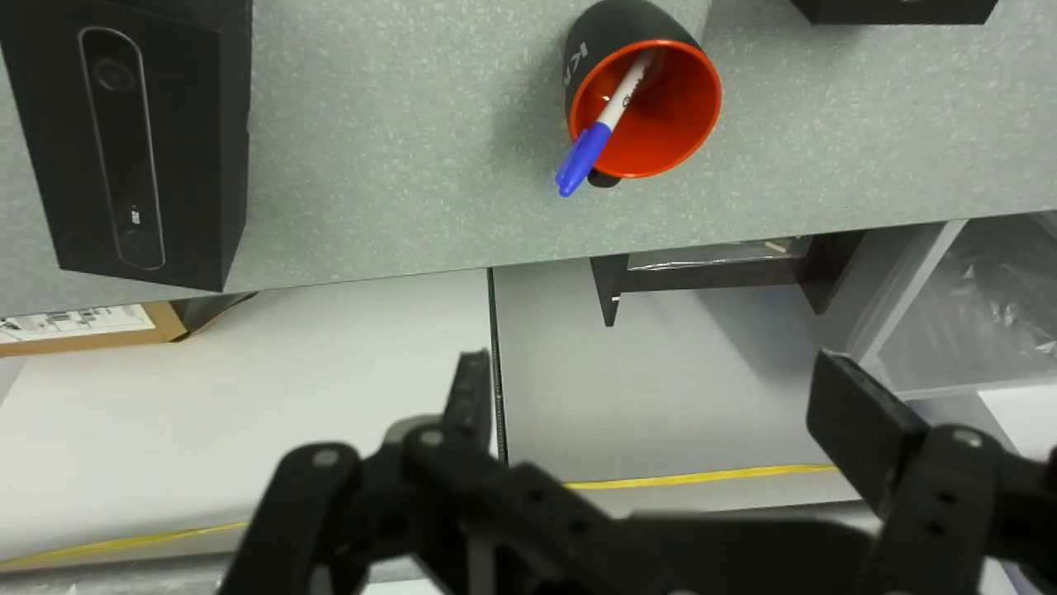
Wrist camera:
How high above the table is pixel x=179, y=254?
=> Roughly 7.5 cm.
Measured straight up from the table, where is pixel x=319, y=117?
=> Roughly 0.0 cm.
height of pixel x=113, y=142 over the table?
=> Roughly 7.3 cm.
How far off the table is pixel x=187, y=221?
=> Roughly 7.4 cm.
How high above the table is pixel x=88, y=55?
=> Roughly 7.2 cm.
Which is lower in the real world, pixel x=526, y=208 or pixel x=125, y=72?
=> Pixel x=526, y=208.
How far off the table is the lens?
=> Roughly 39.5 cm.
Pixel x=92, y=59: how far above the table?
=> Roughly 7.2 cm.
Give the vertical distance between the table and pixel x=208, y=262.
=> Roughly 7.5 cm.
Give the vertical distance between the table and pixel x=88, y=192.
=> Roughly 7.3 cm.
